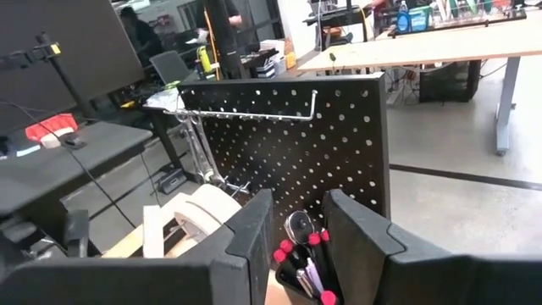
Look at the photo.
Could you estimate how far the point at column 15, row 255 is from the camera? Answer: I'd say 48 centimetres.
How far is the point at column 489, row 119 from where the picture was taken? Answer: Approximately 239 centimetres.
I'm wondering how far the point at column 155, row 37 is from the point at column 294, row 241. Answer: About 365 centimetres apart.
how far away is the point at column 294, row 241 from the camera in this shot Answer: The camera is 36 centimetres from the point at column 294, row 241.
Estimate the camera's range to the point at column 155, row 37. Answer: Estimated at 332 centimetres.
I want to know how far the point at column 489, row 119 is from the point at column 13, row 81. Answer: I get 403 centimetres.
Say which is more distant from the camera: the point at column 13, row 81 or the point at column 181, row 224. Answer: It would be the point at column 13, row 81.
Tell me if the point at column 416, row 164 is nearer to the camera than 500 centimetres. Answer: yes
